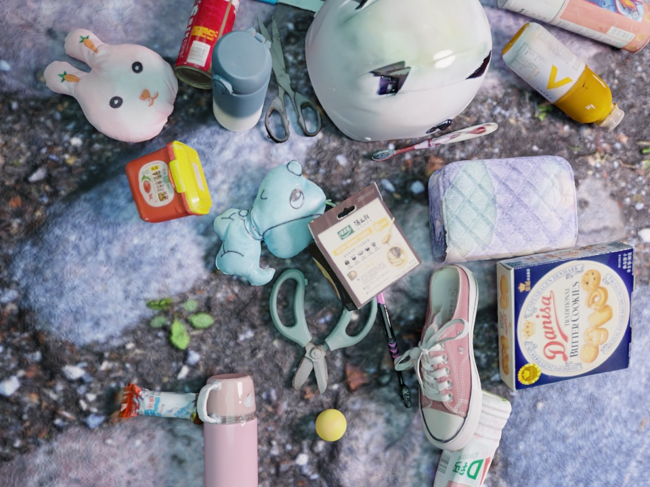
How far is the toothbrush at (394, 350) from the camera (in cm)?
83.8
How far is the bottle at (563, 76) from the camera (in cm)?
87.0
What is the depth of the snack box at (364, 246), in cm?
80.6
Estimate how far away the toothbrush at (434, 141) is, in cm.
86.0
